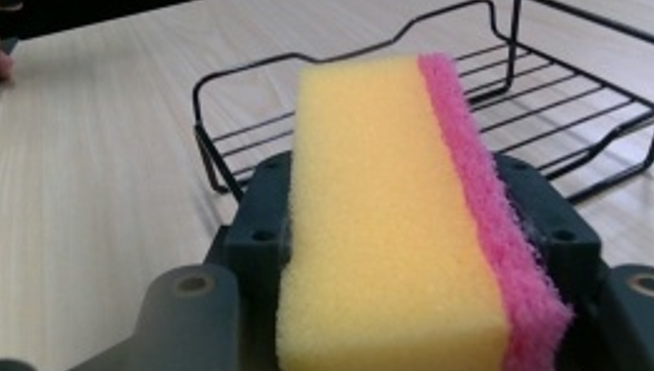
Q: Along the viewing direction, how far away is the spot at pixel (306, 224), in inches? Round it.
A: About 3 in
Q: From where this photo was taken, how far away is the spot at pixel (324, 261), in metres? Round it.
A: About 0.06 m
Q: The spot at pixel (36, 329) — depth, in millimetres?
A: About 227 mm
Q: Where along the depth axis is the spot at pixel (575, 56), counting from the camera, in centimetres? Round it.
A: About 37 cm
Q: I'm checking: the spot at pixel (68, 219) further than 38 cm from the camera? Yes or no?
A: No
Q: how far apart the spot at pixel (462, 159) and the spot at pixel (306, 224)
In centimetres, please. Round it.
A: About 2 cm
